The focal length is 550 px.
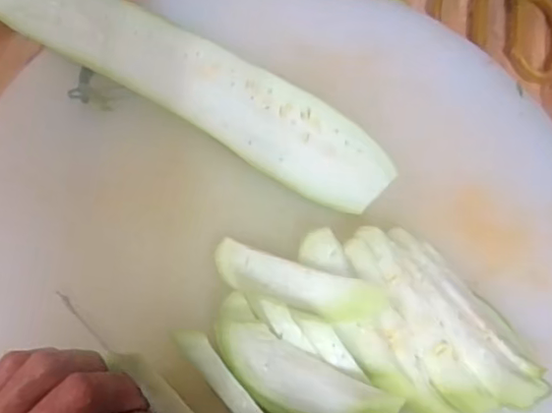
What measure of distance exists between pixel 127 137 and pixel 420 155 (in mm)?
202

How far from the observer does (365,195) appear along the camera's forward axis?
1.146 ft

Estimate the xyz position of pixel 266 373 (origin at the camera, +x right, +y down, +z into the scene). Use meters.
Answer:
(-0.007, 0.087, 0.300)

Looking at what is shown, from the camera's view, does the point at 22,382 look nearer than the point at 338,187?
Yes

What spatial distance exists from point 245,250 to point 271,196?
46mm

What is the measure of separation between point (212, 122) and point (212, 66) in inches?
1.64

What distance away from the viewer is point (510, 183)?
15.66 inches

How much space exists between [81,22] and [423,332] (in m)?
0.29

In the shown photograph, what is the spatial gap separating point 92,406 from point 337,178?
0.19 m

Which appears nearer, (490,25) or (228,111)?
(228,111)

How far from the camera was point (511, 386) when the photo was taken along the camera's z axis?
0.31 m

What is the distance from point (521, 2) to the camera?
0.50 meters

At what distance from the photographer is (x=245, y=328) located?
30.8 cm

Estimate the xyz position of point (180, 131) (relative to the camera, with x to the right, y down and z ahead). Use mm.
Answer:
(-67, -53, 376)

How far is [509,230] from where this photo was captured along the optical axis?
383 mm

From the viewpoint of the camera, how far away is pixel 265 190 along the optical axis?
366mm

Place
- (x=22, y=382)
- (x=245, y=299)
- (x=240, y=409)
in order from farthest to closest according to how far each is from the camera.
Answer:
(x=245, y=299) → (x=240, y=409) → (x=22, y=382)

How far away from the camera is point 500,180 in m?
0.40

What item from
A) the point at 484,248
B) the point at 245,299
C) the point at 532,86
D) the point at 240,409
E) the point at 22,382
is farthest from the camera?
the point at 532,86

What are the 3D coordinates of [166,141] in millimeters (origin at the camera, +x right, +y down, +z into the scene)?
(-77, -46, 373)

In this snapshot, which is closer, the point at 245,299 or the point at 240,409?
the point at 240,409

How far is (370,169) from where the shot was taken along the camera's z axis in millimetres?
353

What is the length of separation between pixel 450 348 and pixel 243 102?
0.18 metres
